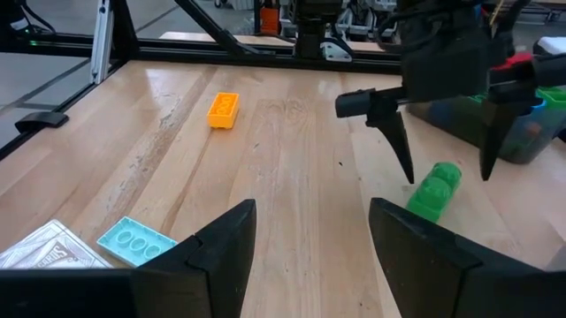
The gap from the gripper tips to the green block at column 431, row 198 is around 20.7cm.
The gap from the gripper tips to the light-blue block at column 130, row 241 is around 20.2cm.
The gap from the gripper tips to the orange block at column 223, row 110 is around 31.1cm.
